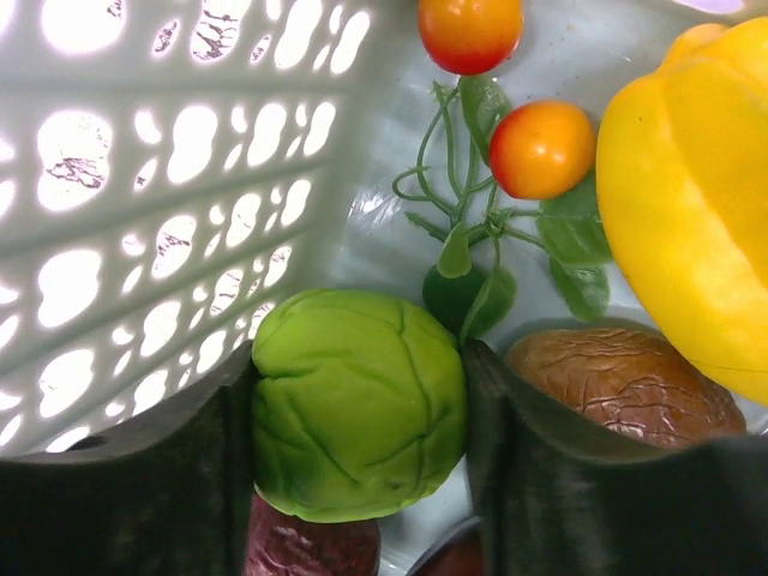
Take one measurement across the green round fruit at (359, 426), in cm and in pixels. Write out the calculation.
Actual span ≈ 5.9 cm
Edge pixels: (359, 291), (359, 520)
Apparent span = 520 - 291 = 229 px
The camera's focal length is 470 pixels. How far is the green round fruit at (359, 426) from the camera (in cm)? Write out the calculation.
Distance = focal length · actual span / apparent span = 470 · 5.9 / 229 = 12.1 cm
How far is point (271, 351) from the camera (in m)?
0.121
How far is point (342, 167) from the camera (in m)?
0.151
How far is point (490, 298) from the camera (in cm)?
14.9
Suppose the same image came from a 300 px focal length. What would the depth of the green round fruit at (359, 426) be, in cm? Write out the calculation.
Distance = focal length · actual span / apparent span = 300 · 5.9 / 229 = 7.7 cm
